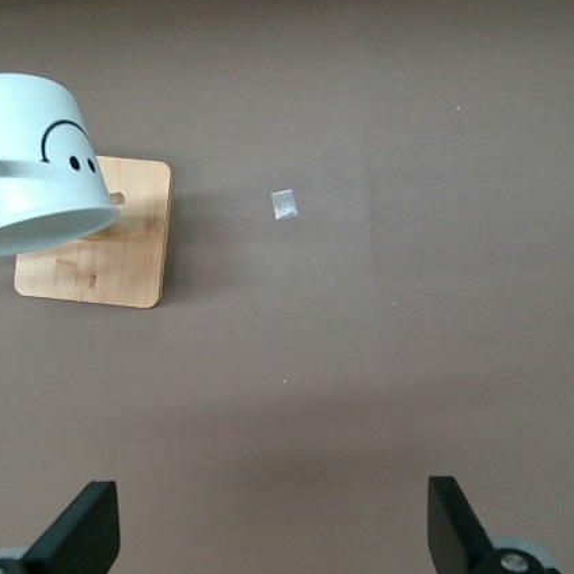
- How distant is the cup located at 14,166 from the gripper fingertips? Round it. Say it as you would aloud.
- Twenty-four centimetres
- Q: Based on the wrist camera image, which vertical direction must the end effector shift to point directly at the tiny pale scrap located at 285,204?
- Up
